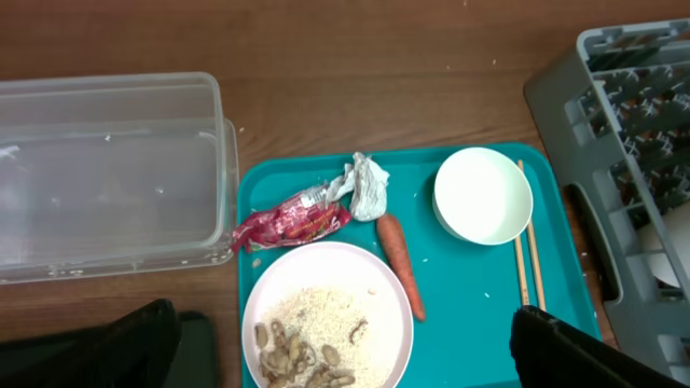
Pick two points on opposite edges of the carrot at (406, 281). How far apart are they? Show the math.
True span ~ 12.6 cm
Opposite edges: (384, 215), (419, 320)
Span in pixels = sqrt((419 - 384)**2 + (320 - 215)**2) = 111 px
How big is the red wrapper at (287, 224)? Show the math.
True span ~ 13.1 cm
Opposite edges: (231, 249), (338, 202)
Span in pixels = sqrt((338 - 231)**2 + (249 - 202)**2) = 117 px
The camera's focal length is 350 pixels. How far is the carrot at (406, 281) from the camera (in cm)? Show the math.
Depth = focal length * true span / span in pixels = 350 * 12.6 / 111 = 39.7 cm
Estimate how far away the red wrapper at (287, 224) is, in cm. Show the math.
Depth = focal length * true span / span in pixels = 350 * 13.1 / 117 = 39.2 cm
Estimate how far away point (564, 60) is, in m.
0.439
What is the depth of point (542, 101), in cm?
48.5
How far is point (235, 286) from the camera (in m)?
0.406
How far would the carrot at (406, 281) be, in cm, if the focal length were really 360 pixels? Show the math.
Depth = focal length * true span / span in pixels = 360 * 12.6 / 111 = 40.9 cm
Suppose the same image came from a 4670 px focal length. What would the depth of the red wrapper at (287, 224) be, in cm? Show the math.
Depth = focal length * true span / span in pixels = 4670 * 13.1 / 117 = 522.9 cm
